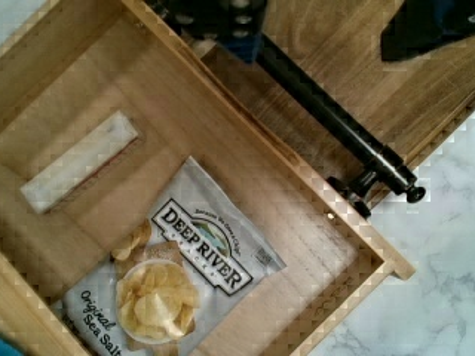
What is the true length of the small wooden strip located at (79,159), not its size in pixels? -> approx. 11.5 cm
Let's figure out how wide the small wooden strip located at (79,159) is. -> approx. 3.1 cm
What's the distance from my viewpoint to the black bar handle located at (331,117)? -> approx. 37.8 cm
